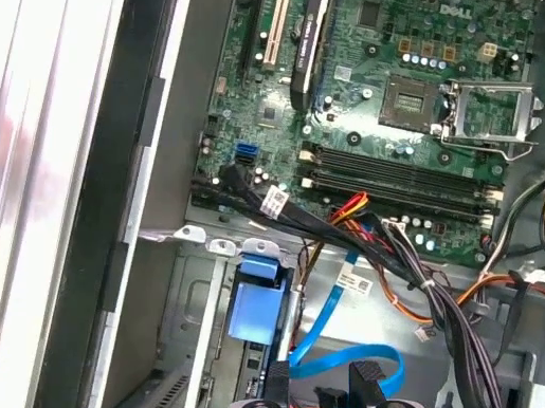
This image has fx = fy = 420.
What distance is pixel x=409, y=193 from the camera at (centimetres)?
The camera is separated from pixel x=409, y=193 by 32.2 cm.
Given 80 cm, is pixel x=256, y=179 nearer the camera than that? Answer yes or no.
yes
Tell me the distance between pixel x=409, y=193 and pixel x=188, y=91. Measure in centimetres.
A straight line from pixel x=409, y=193 to pixel x=188, y=91 would be 17.9 cm long.
